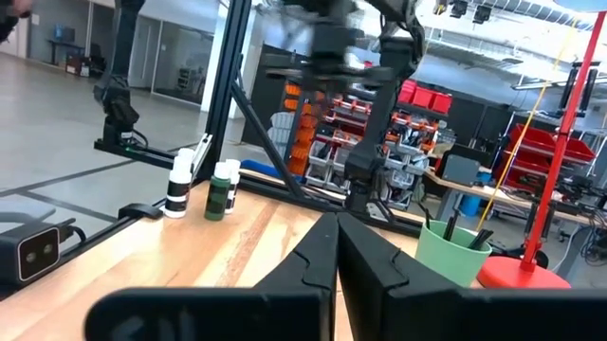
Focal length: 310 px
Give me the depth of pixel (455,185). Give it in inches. 81.1 inches
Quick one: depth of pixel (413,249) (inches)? 24.6 inches
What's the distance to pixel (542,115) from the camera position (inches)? 161.1 inches
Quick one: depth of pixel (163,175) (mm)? 2899 millimetres
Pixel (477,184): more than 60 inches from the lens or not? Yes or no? Yes
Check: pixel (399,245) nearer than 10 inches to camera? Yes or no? No
